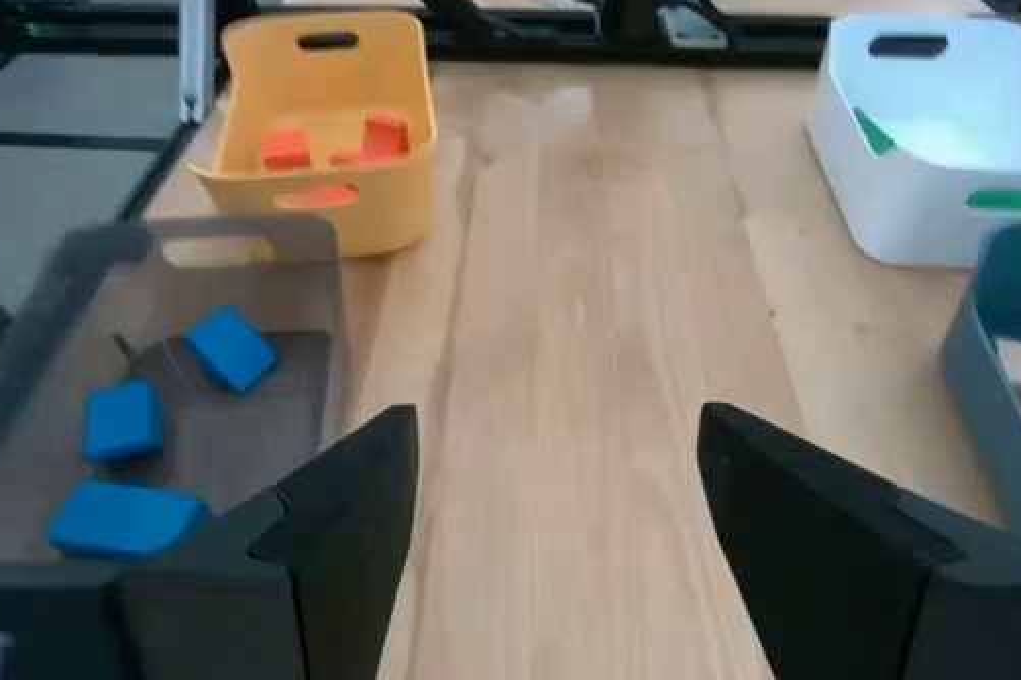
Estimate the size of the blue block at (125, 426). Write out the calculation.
Physical size: about 4.0 cm
Edge pixels: (125, 381), (125, 461)
Size in the image = 461 - 381 = 80 px
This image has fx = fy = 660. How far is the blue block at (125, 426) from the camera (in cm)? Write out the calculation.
Distance from the camera = focal length * physical size / size in the image = 660 * 4.0 / 80 = 33.0 cm
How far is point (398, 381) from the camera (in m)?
0.357
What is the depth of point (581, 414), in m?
0.341
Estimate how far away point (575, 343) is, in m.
0.373
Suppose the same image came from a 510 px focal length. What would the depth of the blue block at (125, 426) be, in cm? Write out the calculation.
Distance from the camera = focal length * physical size / size in the image = 510 * 4.0 / 80 = 25.5 cm
